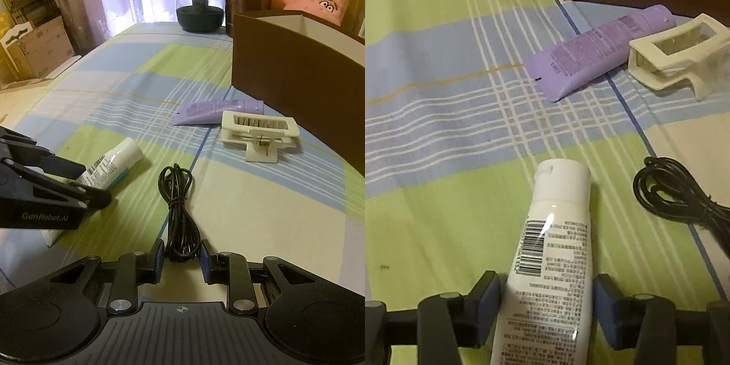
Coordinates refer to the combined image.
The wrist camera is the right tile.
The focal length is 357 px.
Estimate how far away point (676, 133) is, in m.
0.211
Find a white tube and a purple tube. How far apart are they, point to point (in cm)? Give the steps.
White tube: pixel (553, 255), depth ≈ 14.9 cm
Purple tube: pixel (601, 50), depth ≈ 22.0 cm
Difference in the image plane ≈ 12.6 cm
Depth difference = 22.0 − 14.9 = 7.1 cm
Straight-line distance = √(difference in the image plane² + depth difference²) = √(12.6² + 7.1²) = 14.5 cm
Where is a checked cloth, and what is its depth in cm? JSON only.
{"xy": [424, 93], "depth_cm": 22.4}
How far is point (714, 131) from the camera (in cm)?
21.2
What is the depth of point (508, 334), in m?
0.137
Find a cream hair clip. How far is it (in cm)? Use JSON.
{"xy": [682, 55], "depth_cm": 20.5}
